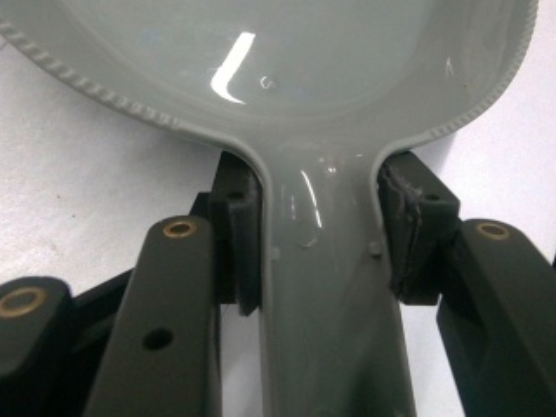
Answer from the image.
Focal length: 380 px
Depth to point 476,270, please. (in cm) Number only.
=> 6.7
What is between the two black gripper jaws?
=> The smooth grey handle of a scoop-like object is between the jaws.
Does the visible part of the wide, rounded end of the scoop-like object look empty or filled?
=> Empty
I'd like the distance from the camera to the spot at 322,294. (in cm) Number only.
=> 8.3
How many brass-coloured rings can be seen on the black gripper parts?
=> Three
